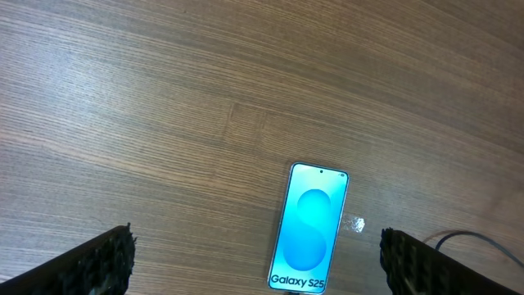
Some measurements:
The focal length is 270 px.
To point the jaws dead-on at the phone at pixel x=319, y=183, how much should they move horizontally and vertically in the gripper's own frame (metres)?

0.065 m right, 0.097 m down.

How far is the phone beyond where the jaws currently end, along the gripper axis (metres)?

0.182 m.

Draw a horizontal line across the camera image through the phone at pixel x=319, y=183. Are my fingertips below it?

Yes.

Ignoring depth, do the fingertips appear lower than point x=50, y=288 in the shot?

No.

